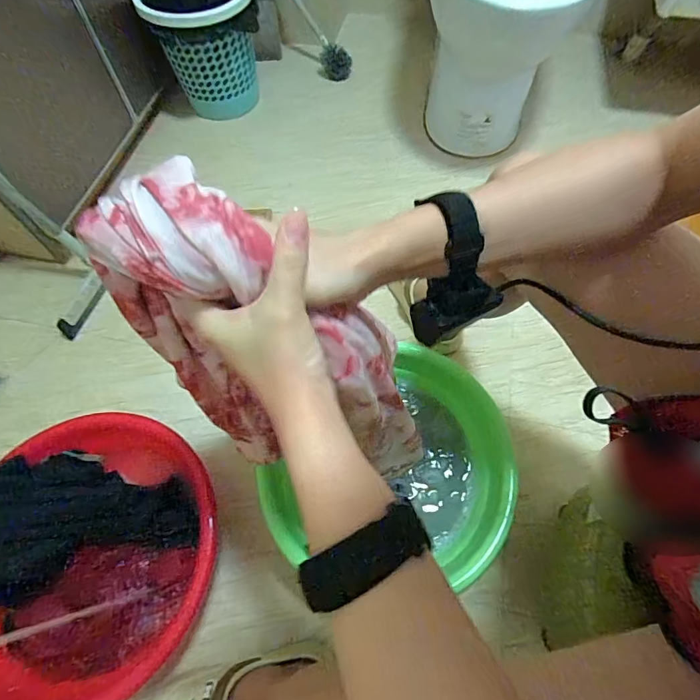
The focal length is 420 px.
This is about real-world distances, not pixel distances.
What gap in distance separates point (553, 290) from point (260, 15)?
106.3 cm

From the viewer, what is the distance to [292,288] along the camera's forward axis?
225 mm

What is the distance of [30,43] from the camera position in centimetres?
79.5

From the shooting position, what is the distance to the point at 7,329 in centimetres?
83.9

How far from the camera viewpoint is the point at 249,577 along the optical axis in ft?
2.182

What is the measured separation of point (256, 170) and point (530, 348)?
0.796 metres

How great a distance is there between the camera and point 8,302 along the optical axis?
866 millimetres

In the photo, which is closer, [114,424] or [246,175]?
[114,424]

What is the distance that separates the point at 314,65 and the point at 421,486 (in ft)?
3.974

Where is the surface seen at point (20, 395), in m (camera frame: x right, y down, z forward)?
(-0.618, 0.082, 0.800)

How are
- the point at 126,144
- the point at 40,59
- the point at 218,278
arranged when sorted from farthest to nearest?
the point at 126,144 > the point at 40,59 > the point at 218,278

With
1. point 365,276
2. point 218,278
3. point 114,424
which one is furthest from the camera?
point 114,424

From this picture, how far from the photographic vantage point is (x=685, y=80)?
117.0 cm

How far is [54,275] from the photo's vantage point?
35.27 inches

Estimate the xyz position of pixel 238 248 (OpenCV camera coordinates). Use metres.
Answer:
(-0.060, -0.056, 0.226)

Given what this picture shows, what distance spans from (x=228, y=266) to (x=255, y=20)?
3.531 feet

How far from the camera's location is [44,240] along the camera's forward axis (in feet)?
2.734

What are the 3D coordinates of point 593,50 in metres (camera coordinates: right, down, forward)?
(0.704, -0.867, 1.169)

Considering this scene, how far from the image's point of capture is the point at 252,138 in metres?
1.091

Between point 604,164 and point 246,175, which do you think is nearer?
point 604,164

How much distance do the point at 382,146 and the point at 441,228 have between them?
90.4cm

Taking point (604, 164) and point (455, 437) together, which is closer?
point (604, 164)

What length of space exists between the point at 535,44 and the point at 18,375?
1169mm
